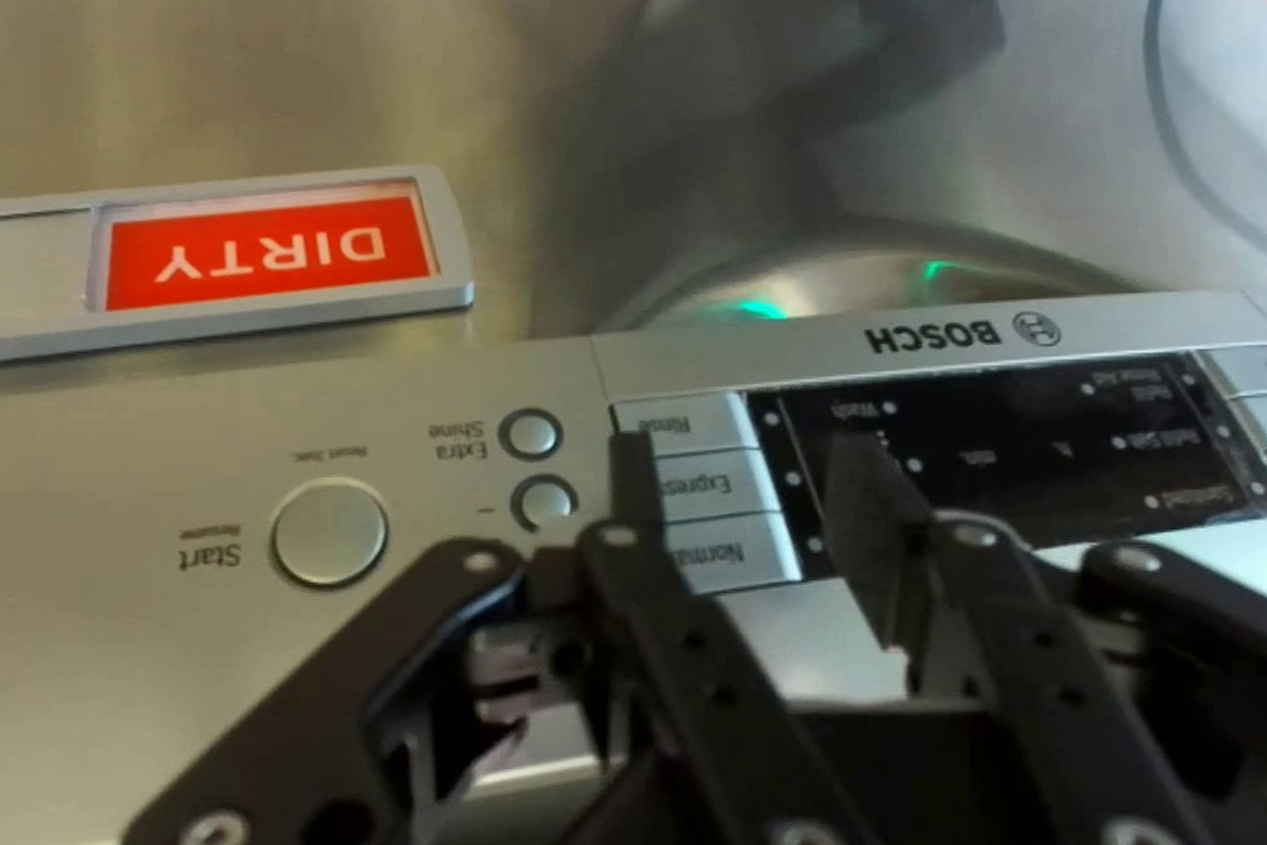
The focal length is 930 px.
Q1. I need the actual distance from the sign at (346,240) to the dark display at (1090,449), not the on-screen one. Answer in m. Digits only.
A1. 0.179

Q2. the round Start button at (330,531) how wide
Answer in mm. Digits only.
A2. 20

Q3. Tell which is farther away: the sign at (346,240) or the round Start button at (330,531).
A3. sign

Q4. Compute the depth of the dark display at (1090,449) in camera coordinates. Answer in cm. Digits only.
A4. 20.7

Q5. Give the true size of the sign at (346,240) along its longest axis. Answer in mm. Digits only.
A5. 74

